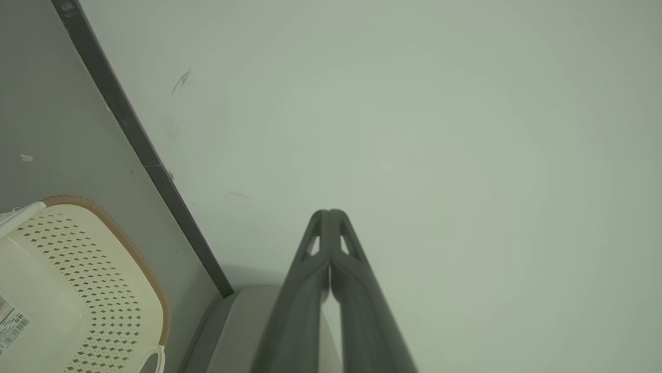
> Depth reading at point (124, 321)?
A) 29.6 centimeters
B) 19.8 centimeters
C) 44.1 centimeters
C
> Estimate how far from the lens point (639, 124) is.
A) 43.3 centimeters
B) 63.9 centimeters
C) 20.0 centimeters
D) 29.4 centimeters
A
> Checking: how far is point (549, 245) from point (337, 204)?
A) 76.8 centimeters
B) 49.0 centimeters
B
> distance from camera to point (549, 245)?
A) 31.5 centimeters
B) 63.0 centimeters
B
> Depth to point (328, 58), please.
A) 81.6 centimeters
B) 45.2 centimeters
B
